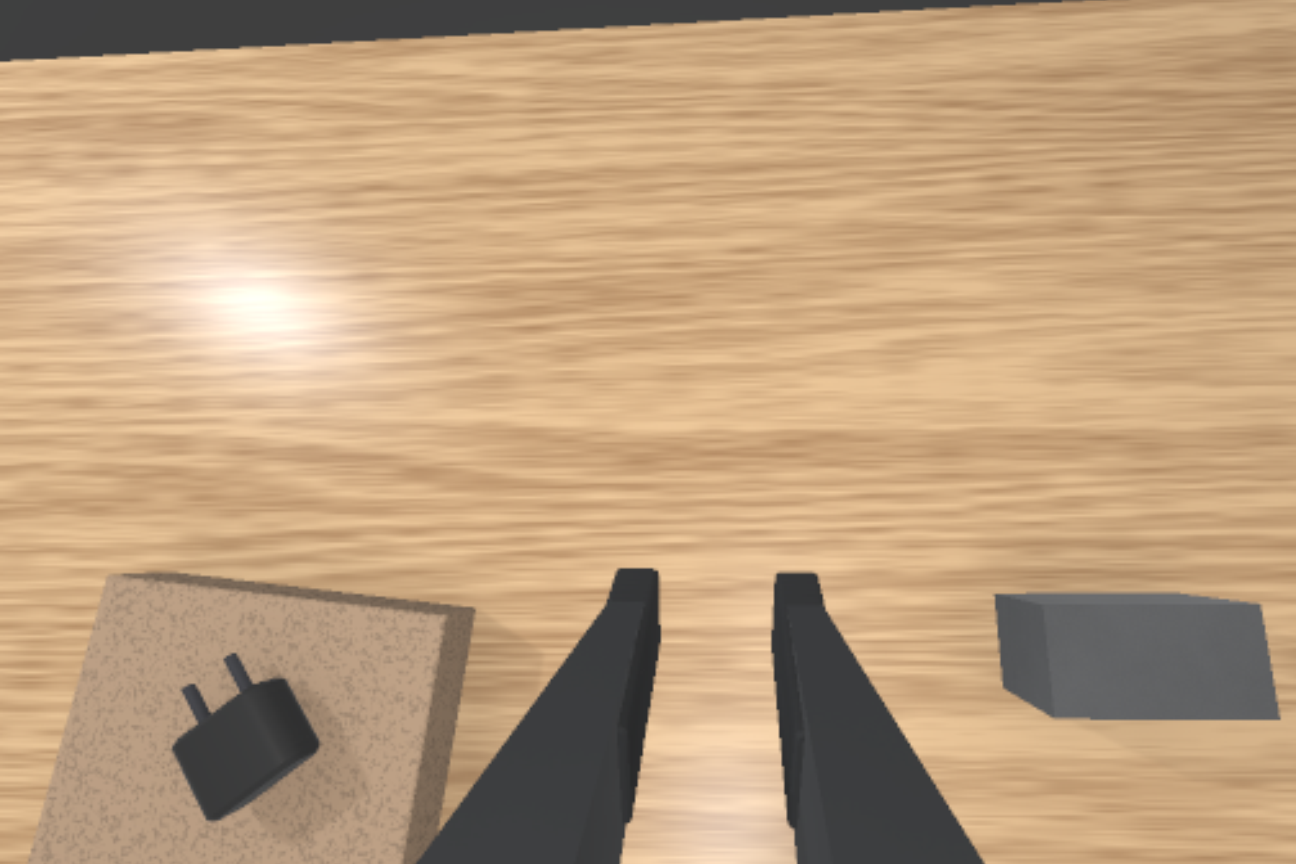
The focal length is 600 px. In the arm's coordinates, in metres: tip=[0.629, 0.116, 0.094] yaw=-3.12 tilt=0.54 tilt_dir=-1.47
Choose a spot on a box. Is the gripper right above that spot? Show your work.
Box: at (297, 831)
Going straight down, the gripper lands at: (737, 568)
Offset right in the image: about -0.167 m
Offset up in the image: about -0.102 m
Image right, in the arm's axes = (cos(yaw), sin(yaw)) = (cos(-3.12), sin(-3.12)) = (-1.000, -0.022)
Image up, in the arm's axes = (-sin(yaw), cos(yaw)) = (0.022, -1.000)
Move = offset right * image right + offset up * image up = -0.167 * (-1.000, -0.022) + (-0.102) * (0.022, -1.000) = (0.165, 0.106) m
Goal = tip + move = (0.629, 0.116) + (0.165, 0.106) = (0.794, 0.222) m
Distance to move = sqrt(0.165^2 + 0.106^2) = 0.196 m
Lined up (within 0.02 m)? 0.196 >= 0.02, so no
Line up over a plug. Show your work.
Plug: at (243, 741)
Going straight down, the gripper lands at: (737, 568)
Offset right in the image: about -0.178 m
Offset up in the image: about -0.064 m
Image right, in the arm's axes = (cos(yaw), sin(yaw)) = (cos(-3.12), sin(-3.12)) = (-1.000, -0.022)
Image up, in the arm's axes = (-sin(yaw), cos(yaw)) = (0.022, -1.000)
Move = offset right * image right + offset up * image up = -0.178 * (-1.000, -0.022) + (-0.064) * (0.022, -1.000) = (0.177, 0.068) m
Goal = tip + move = (0.629, 0.116) + (0.177, 0.068) = (0.806, 0.184) m
Distance to move = sqrt(0.177^2 + 0.068^2) = 0.190 m
Already lined up (within 0.02 m)? 0.190 >= 0.02, so no
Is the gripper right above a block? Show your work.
Block: at (1137, 657)
Going straight down, the gripper lands at: (737, 568)
Offset right in the image: about 0.143 m
Offset up in the image: about -0.024 m
Image right, in the arm's axes = (cos(yaw), sin(yaw)) = (cos(-3.12), sin(-3.12)) = (-1.000, -0.022)
Image up, in the arm's axes = (-sin(yaw), cos(yaw)) = (0.022, -1.000)
Move = offset right * image right + offset up * image up = 0.143 * (-1.000, -0.022) + (-0.024) * (0.022, -1.000) = (-0.144, 0.021) m
Goal = tip + move = (0.629, 0.116) + (-0.144, 0.021) = (0.485, 0.137) m
Distance to move = sqrt((-0.144)^2 + 0.021^2) = 0.146 m
Lined up (within 0.02 m)? 0.146 >= 0.02, so no
